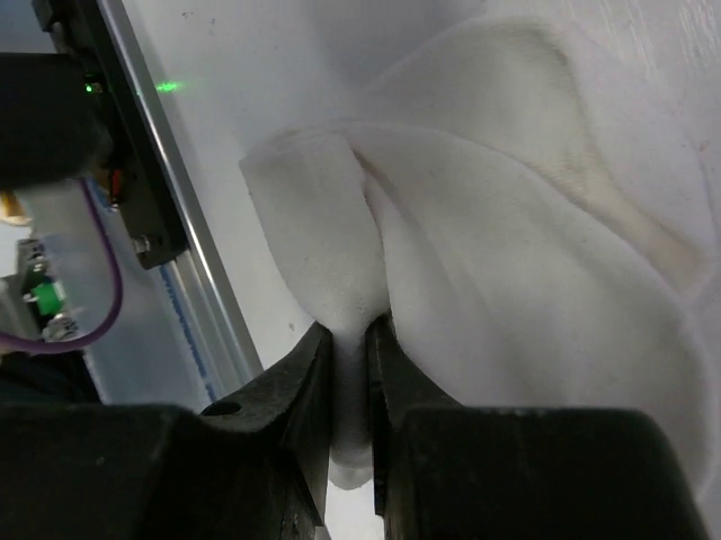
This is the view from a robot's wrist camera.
1. If the photo were cut along a vertical line running between the plain white sock near [507, 225] and the aluminium rail near [186, 225], which piece would hold the plain white sock near [507, 225], the right or left one?
right
2. The aluminium rail near [186, 225] is not as close as the plain white sock near [507, 225] to which side edge of the photo, right or left?
right
